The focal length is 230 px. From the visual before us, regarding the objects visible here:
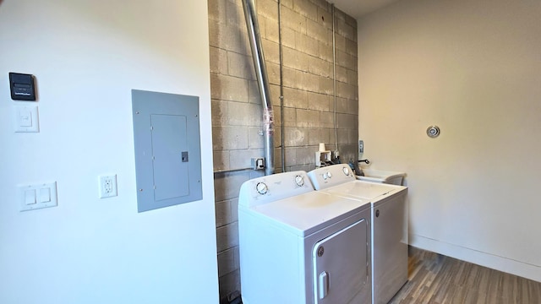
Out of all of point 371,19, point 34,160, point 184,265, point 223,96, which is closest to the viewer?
point 34,160

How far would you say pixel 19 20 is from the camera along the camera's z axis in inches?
35.8

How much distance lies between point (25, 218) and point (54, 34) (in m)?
0.78

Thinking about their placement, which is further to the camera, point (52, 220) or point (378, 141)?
point (378, 141)

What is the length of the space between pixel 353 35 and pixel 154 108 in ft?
9.26

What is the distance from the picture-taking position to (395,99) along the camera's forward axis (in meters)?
2.81

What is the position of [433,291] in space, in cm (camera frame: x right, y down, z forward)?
(140, 121, 197)

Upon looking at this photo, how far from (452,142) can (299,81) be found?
1.76 meters

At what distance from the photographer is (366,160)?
3.08m

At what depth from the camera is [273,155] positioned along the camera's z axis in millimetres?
1950

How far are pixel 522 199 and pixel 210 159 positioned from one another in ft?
9.19

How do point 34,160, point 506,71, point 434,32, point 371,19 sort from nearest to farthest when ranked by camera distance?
point 34,160, point 506,71, point 434,32, point 371,19

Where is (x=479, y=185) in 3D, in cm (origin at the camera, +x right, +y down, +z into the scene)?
(211, 34, 230)

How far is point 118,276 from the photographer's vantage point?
1154 mm

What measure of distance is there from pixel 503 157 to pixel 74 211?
330 cm

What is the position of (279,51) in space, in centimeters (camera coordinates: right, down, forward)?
(8, -94, 215)

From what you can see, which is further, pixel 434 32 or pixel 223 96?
pixel 434 32

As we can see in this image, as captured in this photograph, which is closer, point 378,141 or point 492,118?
point 492,118

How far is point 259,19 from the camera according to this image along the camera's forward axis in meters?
2.00

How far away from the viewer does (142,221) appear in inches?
48.6

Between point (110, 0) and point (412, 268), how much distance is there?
10.4ft

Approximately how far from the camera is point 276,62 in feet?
6.99

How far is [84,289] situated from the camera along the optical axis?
1.06 m
